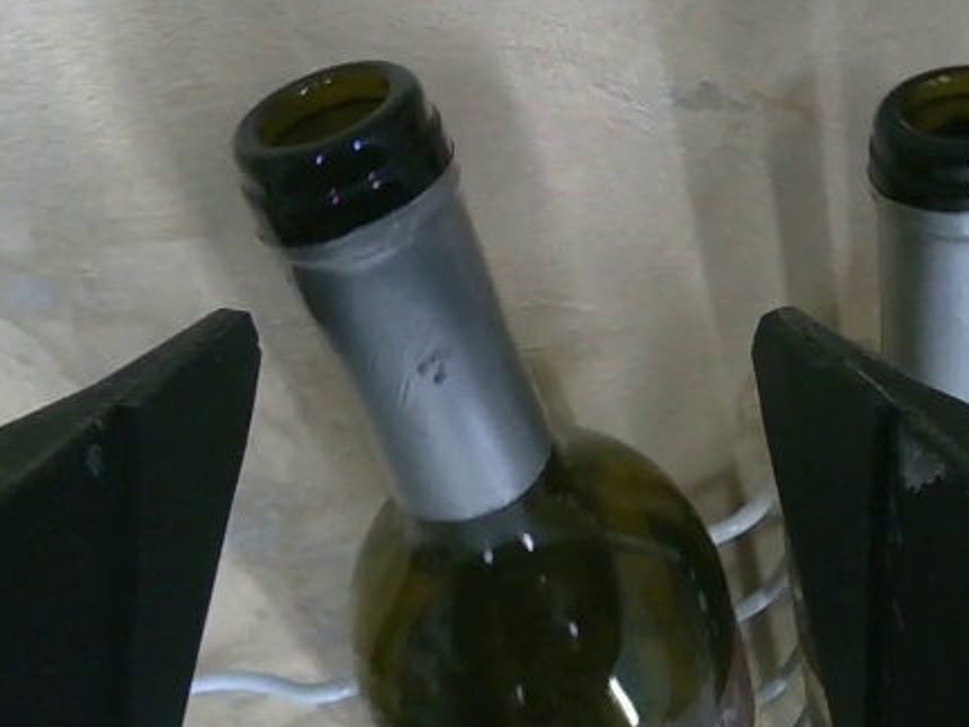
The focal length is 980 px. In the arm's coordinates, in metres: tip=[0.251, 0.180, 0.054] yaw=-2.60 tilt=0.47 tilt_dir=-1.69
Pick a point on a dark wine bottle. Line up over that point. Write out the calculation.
Dark wine bottle: at (963, 142)
Where the gripper would land: (504, 325)
Gap right in the image ≈ 0.068 m
Gap up in the image ≈ 0.027 m
Image right, in the arm's axes = (cos(yaw), sin(yaw)) = (cos(-2.60), sin(-2.60)) = (-0.857, -0.516)
Image up, in the arm's axes = (-sin(yaw), cos(yaw)) = (0.516, -0.857)
Move = gap right × image right + gap up × image up = 0.068 × (-0.857, -0.516) + 0.027 × (0.516, -0.857) = (-0.044, -0.058) m
Target = tip + move = (0.251, 0.180) + (-0.044, -0.058) = (0.207, 0.122) m
Length of the move = √((-0.044)² + (-0.058)²) = 0.073 m
Lined up before the move (within 0.02 m)? 0.073 ≥ 0.02, so no
